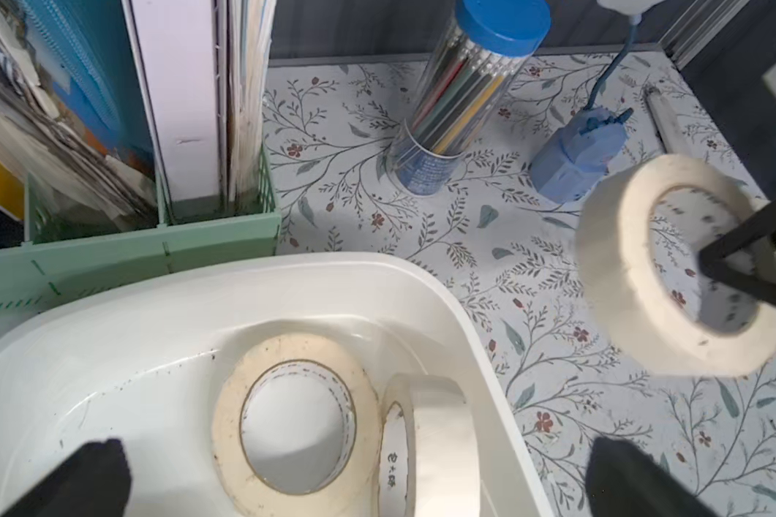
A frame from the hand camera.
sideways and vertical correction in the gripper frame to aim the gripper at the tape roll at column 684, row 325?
right 0.176 metres; down 0.090 metres
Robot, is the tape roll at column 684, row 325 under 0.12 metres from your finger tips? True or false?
false
